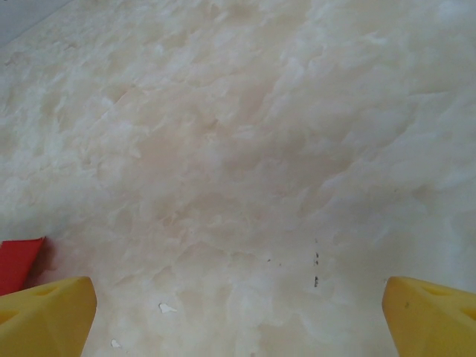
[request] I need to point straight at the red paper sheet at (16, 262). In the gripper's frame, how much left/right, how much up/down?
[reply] left by 211 mm and down by 116 mm
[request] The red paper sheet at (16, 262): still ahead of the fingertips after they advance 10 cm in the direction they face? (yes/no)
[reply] yes
